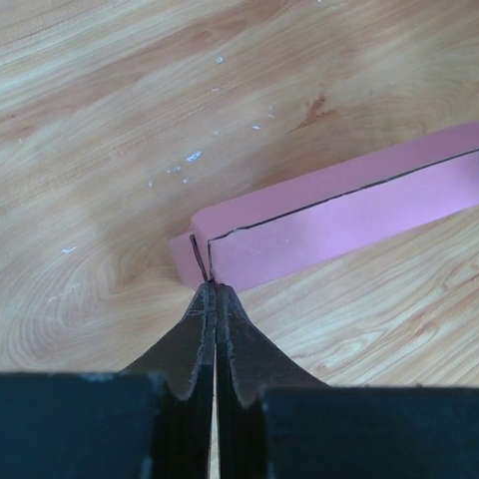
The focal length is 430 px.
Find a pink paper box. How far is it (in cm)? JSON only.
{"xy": [295, 224], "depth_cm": 15.2}
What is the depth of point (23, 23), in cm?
20.7
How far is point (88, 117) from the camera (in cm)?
21.4
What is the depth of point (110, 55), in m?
0.216
